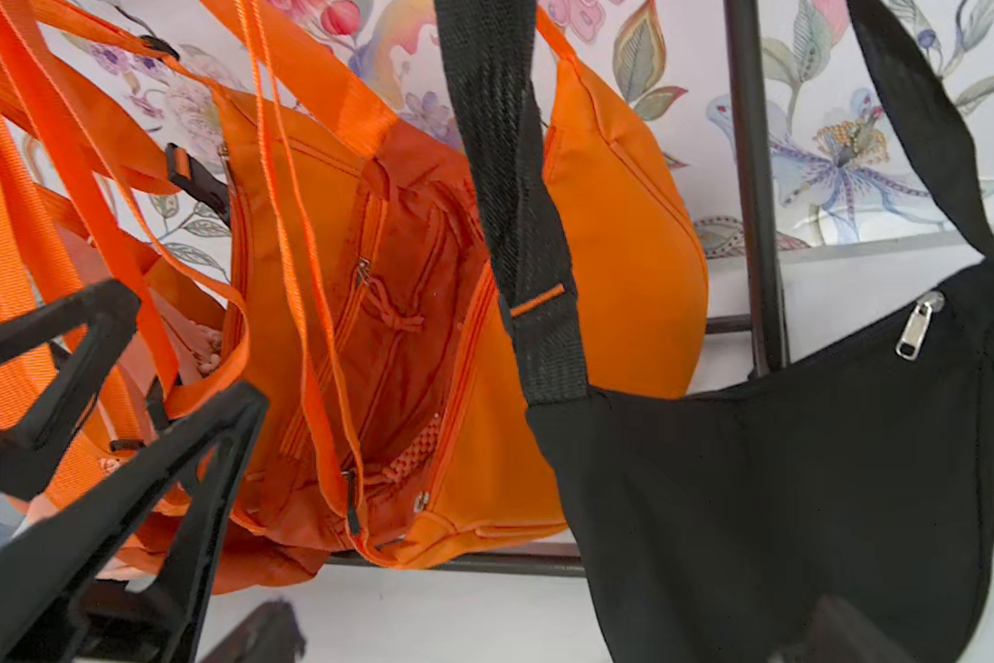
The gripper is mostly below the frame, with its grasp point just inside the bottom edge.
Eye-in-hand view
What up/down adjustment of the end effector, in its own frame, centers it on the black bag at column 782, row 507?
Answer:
14.5cm down
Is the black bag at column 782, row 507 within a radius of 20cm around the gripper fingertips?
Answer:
no
